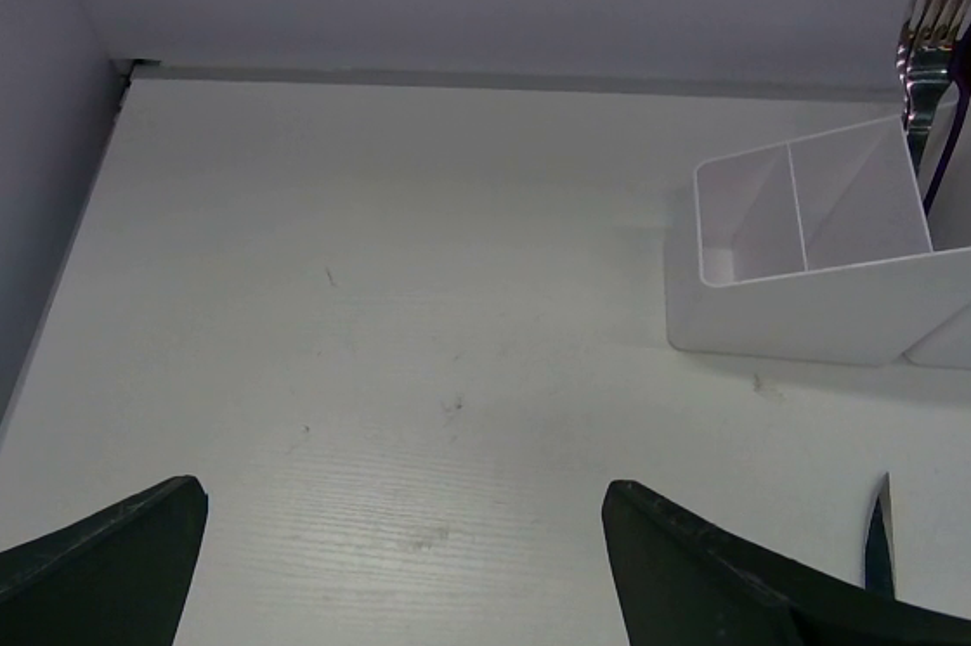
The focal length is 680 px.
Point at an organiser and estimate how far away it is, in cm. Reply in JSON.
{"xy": [800, 253], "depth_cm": 36.9}
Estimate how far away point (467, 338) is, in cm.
44.7
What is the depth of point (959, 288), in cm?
34.8
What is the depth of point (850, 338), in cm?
40.0
